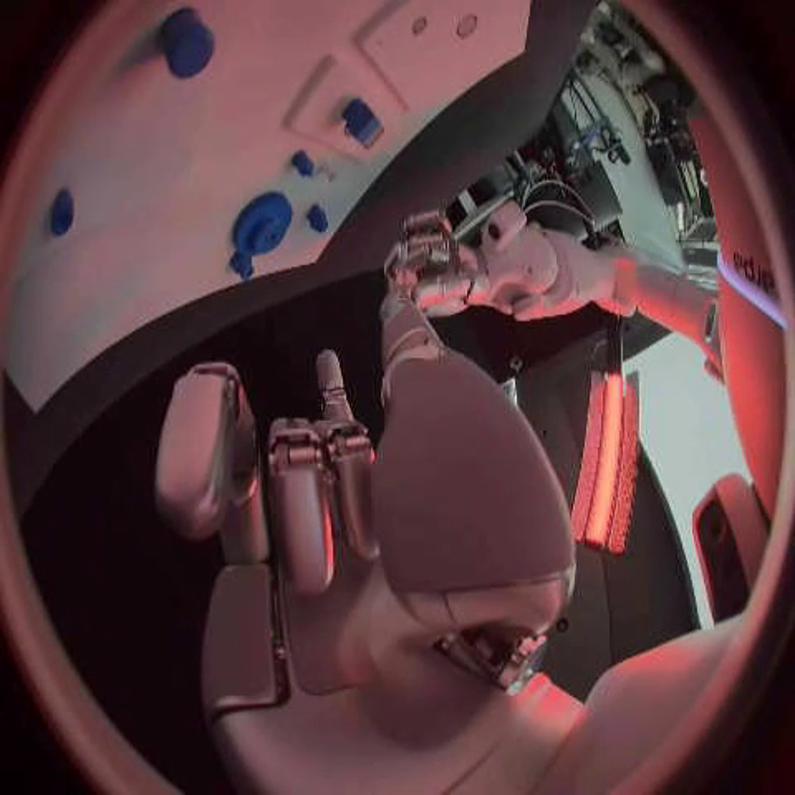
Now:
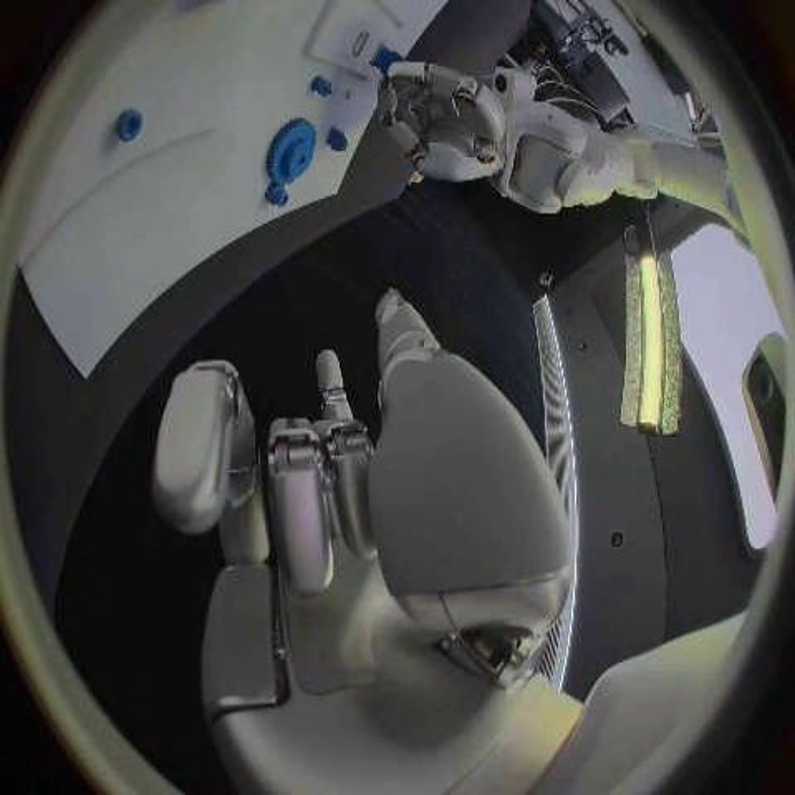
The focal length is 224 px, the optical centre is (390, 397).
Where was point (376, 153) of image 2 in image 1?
[362, 229]
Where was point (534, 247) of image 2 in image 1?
[508, 331]
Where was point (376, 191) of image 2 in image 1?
[359, 261]
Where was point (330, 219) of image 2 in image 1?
[305, 284]
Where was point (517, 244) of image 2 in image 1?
[493, 326]
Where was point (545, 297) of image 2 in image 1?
[514, 379]
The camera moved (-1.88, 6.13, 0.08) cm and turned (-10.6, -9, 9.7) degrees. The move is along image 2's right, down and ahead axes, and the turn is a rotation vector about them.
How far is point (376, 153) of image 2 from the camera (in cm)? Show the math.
Match in image 1: (362, 229)
Lens distortion: too large to triangulate
Estimated depth: about 32.6 cm
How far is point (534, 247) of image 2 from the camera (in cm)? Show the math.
Match in image 1: (508, 331)
Lens distortion: too large to triangulate
Estimated depth: about 231.4 cm
